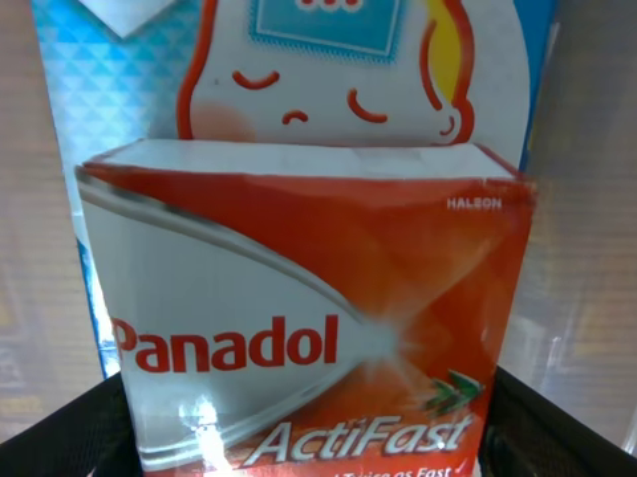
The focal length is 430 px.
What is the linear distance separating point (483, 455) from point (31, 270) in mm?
138

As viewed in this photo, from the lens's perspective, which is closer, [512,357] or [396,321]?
[396,321]

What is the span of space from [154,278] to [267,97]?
4.5 centimetres

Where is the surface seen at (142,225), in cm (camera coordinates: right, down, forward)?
(-2.5, -0.2, 6.2)

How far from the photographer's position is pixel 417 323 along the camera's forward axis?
0.072 metres

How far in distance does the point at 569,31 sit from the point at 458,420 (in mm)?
105

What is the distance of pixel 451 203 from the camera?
6.7cm

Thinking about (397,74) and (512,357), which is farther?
(512,357)

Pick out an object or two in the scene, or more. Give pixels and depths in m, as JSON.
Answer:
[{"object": "red Panadol box", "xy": [307, 305], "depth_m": 0.068}]

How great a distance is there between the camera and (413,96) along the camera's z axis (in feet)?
0.295

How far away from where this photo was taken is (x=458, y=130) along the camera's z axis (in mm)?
93

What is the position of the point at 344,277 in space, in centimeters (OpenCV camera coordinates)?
(0.4, 0.6, 6.8)

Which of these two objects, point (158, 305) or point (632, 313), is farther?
point (632, 313)

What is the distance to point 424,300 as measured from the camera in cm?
7.1

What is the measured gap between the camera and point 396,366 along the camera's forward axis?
0.074 meters

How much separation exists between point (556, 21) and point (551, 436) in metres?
0.104

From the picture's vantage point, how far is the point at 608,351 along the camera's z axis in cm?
15.5

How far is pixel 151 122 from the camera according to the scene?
89mm
